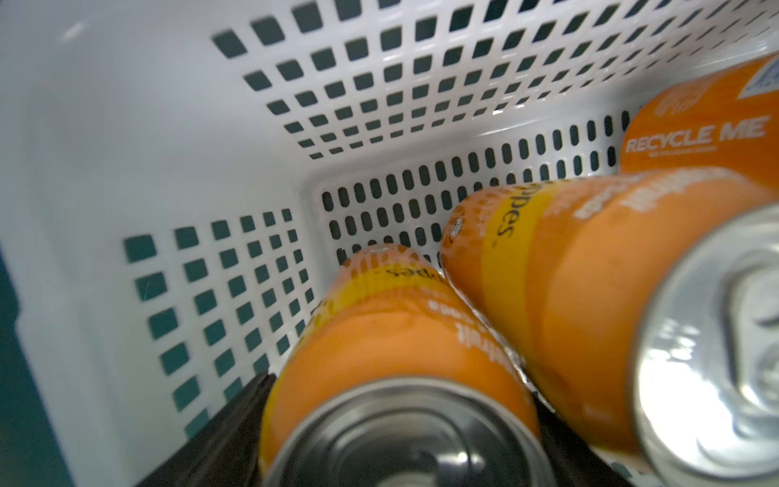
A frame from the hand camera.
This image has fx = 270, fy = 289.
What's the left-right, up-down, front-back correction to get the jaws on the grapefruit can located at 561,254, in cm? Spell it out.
Right by four centimetres / up by six centimetres / back by one centimetre
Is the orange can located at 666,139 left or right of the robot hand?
Right
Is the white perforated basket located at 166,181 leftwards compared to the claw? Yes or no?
Yes
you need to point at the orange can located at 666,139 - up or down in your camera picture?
Up
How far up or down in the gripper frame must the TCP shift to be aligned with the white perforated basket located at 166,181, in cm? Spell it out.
Up by six centimetres
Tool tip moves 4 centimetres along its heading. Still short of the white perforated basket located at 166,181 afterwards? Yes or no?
No
